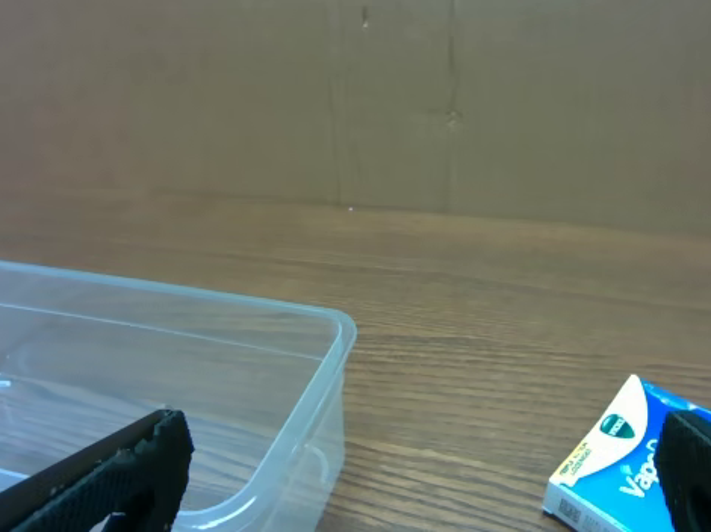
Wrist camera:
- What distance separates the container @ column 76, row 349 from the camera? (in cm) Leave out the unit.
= 34.9
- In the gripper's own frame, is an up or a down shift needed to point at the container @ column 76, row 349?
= down
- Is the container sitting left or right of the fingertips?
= left
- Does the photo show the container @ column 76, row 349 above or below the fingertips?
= above
